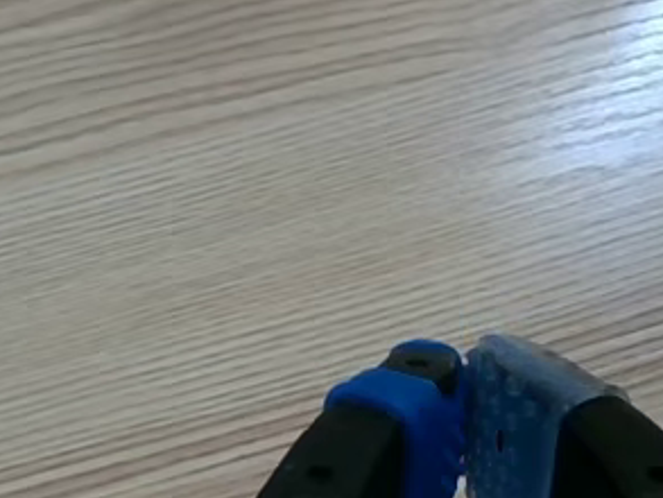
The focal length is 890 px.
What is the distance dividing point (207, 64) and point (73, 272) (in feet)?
0.190

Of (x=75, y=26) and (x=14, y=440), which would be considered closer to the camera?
(x=14, y=440)

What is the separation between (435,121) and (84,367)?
0.096 m

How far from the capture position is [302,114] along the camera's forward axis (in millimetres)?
211

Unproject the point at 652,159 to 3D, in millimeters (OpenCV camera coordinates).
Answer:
(72, -20, 198)

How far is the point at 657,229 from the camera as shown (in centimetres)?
19.3

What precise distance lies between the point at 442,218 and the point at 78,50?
0.097 meters

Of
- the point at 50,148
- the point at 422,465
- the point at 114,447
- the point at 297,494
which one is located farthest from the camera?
the point at 50,148

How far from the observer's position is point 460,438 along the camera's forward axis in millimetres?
122

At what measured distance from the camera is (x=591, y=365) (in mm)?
185

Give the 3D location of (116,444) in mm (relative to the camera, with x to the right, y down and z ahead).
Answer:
(-46, 42, 190)

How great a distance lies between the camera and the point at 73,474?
0.619 feet

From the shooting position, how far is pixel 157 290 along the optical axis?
0.657 ft

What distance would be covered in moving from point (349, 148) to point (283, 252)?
0.029 m

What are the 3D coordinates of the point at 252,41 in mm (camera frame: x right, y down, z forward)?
(-18, -49, 218)

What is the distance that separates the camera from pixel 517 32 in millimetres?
212

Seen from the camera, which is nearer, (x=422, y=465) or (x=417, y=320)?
(x=422, y=465)

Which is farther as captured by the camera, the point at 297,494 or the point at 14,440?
the point at 14,440

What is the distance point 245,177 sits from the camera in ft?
0.679

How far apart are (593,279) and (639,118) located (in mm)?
40

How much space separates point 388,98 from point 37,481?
11.5cm

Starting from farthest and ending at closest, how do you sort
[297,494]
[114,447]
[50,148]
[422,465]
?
1. [50,148]
2. [114,447]
3. [422,465]
4. [297,494]

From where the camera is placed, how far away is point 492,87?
0.208 meters
